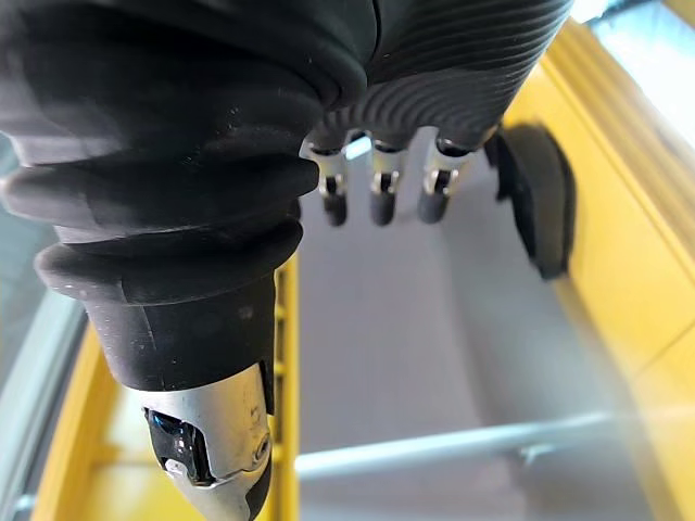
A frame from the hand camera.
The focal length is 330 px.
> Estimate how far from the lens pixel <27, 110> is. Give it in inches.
Approx. 1.7 inches.
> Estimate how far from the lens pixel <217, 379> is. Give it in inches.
Approx. 3.0 inches.
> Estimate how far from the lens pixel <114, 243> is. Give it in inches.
Approx. 2.3 inches.
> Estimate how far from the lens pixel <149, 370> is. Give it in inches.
Approx. 2.8 inches.
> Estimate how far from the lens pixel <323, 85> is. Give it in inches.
Approx. 2.4 inches.
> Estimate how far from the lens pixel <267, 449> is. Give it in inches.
Approx. 3.9 inches.
